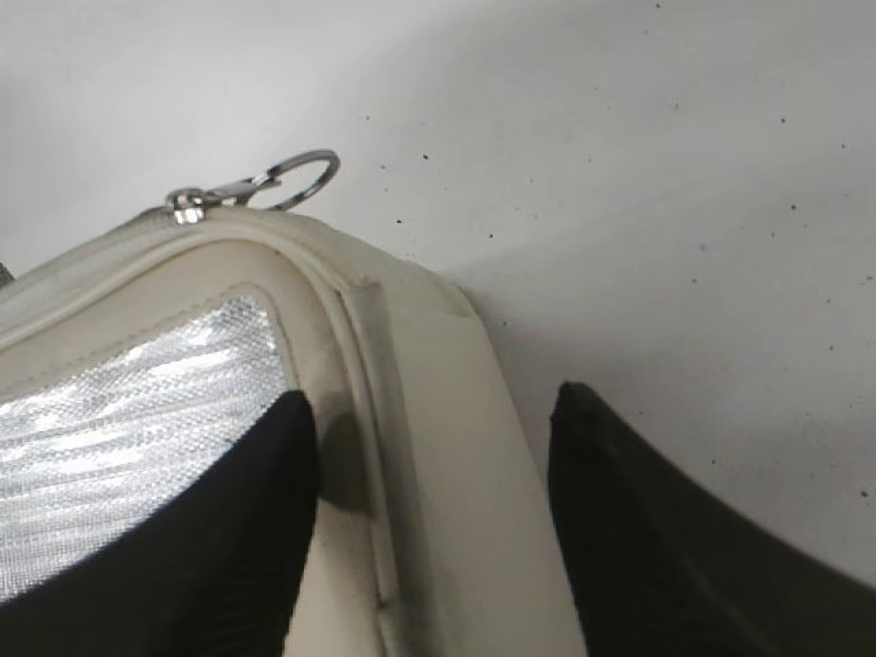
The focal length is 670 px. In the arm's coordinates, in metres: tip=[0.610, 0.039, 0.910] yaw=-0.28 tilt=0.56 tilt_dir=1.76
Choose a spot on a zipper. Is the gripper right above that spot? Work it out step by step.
Zipper: pixel (188, 207)
Where the gripper would land: (525, 393)
Gap right in the picture ≈ -0.050 m
Gap up in the picture ≈ 0.046 m
Picture right, in the arm's axes = (cos(yaw), sin(yaw)) = (cos(-0.28), sin(-0.28)) = (0.961, -0.276)
Picture up, in the arm's axes = (-sin(yaw), cos(yaw)) = (0.276, 0.961)
Move = gap right × picture right + gap up × picture up = -0.050 × (0.961, -0.276) + 0.046 × (0.276, 0.961) = (-0.035, 0.058) m
Goal = tip + move = (0.610, 0.039) + (-0.035, 0.058) = (0.575, 0.097) m
Distance to move = √((-0.035)² + 0.058²) = 0.068 m
Lined up (within 0.02 m)? 0.068 ≥ 0.02, so no
